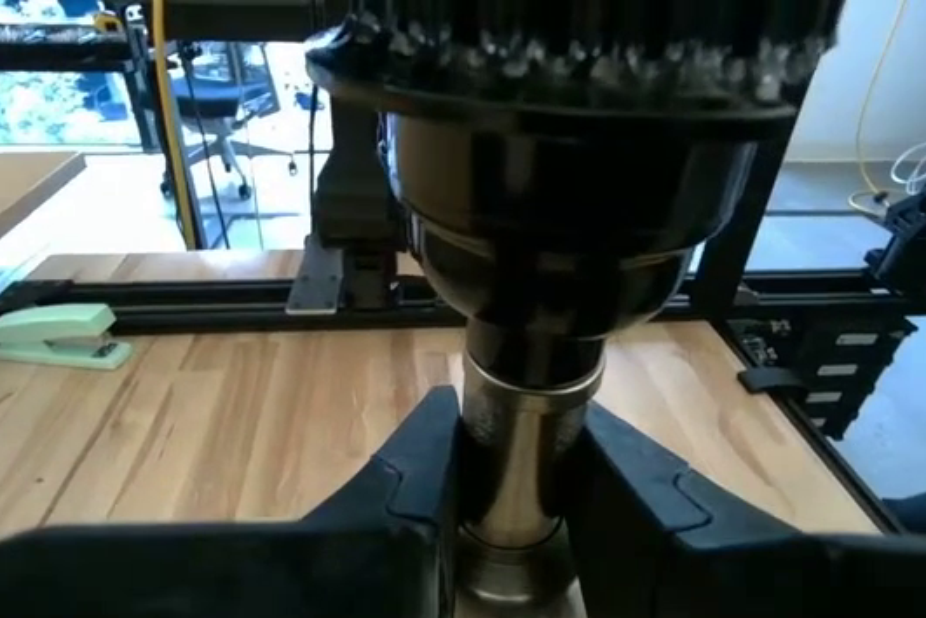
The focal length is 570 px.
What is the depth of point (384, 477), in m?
0.070
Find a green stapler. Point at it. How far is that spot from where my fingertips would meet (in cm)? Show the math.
Where the fingertips would meet: at (496, 417), depth ~ 11.0 cm
Green stapler: at (56, 332), depth ~ 52.9 cm
Forward = object depth - fingertip depth = 52.9 - 11.0 = 41.9 cm
Right of the fingertips ~ -37.6 cm
Down from the fingertips ~ -0.6 cm
Distance = sqrt(forward**2 + right**2 + down**2) = sqrt(41.9**2 + (-37.6)**2 + (-0.6)**2) = 56.3 cm
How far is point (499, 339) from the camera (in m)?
0.077
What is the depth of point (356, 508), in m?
0.062
